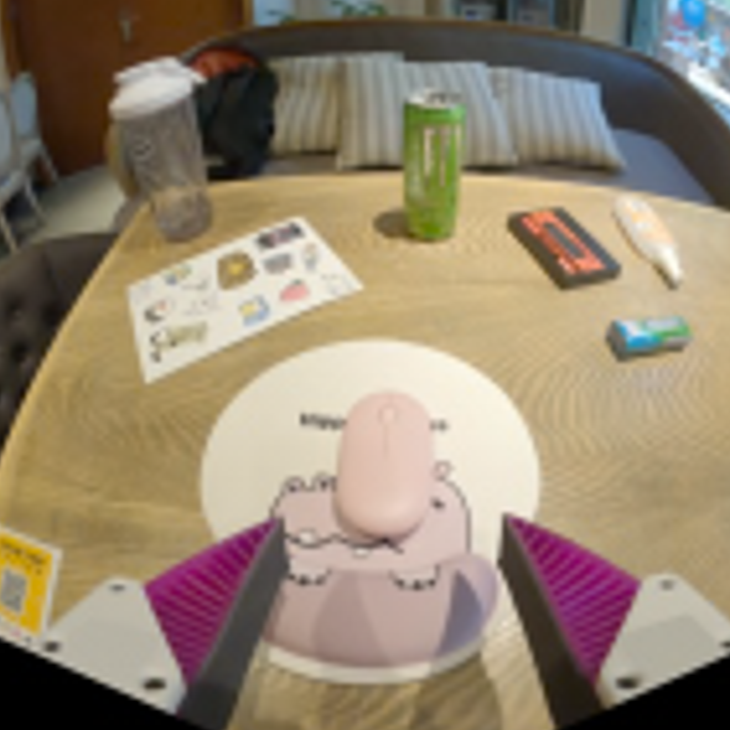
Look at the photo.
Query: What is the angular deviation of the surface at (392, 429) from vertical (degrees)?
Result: 78°
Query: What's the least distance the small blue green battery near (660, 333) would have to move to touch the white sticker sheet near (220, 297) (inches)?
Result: 9 inches
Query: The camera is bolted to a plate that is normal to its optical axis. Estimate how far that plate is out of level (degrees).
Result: 40°
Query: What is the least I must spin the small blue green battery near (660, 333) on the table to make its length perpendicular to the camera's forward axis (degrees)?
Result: 1°
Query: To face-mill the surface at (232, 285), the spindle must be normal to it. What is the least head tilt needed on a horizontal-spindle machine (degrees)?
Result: 89°
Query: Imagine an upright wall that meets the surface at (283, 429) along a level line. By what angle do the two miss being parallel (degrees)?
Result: 89°
